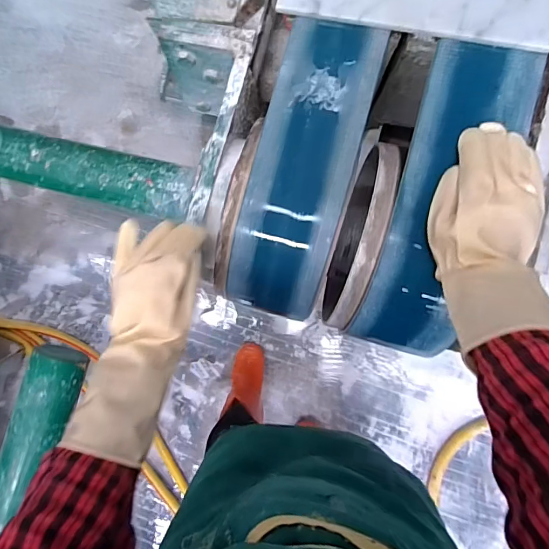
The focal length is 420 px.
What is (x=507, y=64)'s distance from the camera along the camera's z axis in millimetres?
519

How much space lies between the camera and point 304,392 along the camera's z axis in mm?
1252

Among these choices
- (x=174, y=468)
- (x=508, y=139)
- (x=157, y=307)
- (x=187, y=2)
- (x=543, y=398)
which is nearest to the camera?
(x=543, y=398)

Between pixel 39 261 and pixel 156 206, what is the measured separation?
2.821 feet

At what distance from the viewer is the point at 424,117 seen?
0.513 m

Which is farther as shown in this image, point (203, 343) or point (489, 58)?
point (203, 343)

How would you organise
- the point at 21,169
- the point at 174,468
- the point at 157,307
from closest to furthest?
1. the point at 157,307
2. the point at 21,169
3. the point at 174,468

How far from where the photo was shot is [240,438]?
2.510 ft

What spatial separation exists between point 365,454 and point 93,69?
1.370 m

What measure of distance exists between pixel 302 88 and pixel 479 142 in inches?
7.97

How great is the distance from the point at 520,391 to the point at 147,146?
128.8cm

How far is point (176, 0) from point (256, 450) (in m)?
0.965

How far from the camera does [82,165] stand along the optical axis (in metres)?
0.620

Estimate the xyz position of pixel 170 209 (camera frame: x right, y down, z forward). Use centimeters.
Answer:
(-16.6, -10.1, 63.5)

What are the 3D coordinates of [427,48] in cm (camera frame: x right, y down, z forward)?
(17.7, -27.2, 54.6)

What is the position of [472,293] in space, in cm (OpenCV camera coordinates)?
(17.6, 1.7, 42.5)

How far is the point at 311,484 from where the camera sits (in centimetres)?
46.0

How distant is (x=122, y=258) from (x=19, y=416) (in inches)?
12.50

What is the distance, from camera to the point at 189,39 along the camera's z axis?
0.567 meters

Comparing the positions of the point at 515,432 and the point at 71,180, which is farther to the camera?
the point at 71,180

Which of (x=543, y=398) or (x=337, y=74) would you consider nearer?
(x=543, y=398)

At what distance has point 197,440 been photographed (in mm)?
1215

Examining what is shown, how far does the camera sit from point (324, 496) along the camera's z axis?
43.0 centimetres
